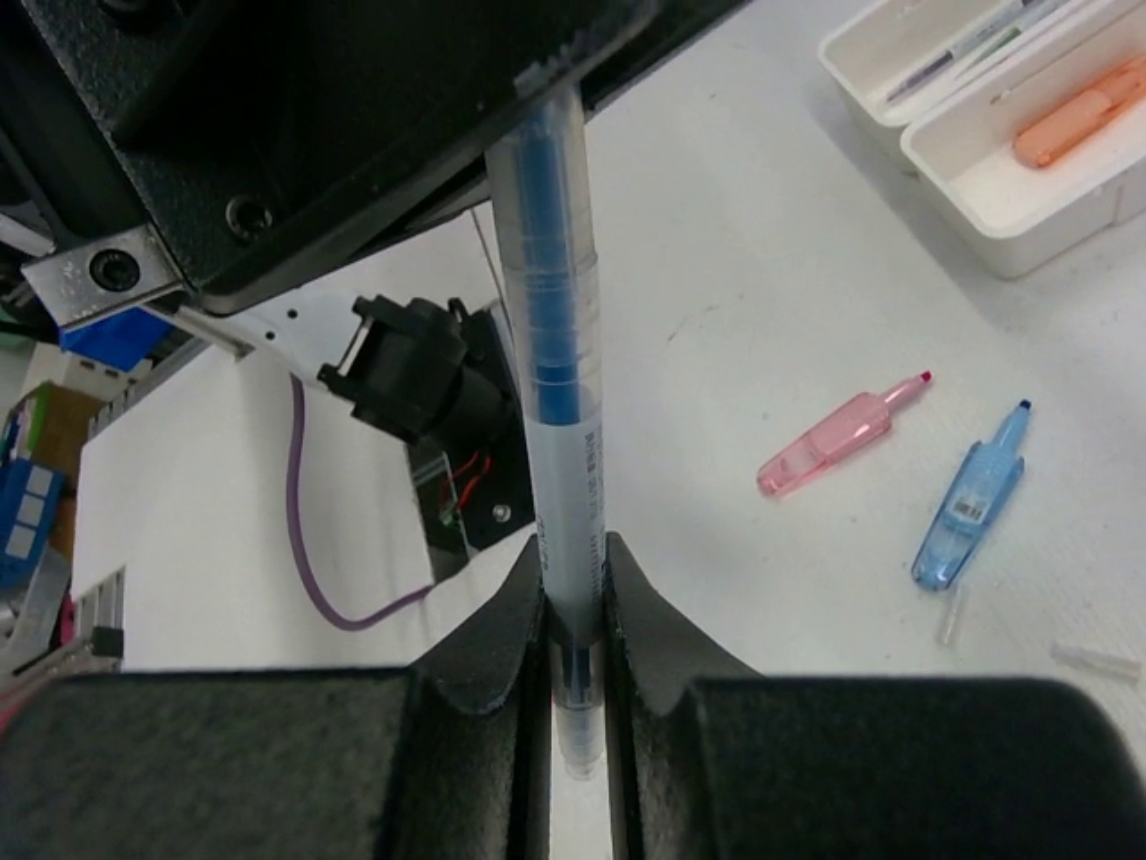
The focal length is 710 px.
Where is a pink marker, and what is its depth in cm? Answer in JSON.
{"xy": [862, 420], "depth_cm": 40.6}
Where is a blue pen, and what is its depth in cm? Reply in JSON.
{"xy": [985, 482], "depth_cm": 36.2}
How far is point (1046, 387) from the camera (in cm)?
37.6
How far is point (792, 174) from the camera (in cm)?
50.0
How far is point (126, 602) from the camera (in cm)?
71.4
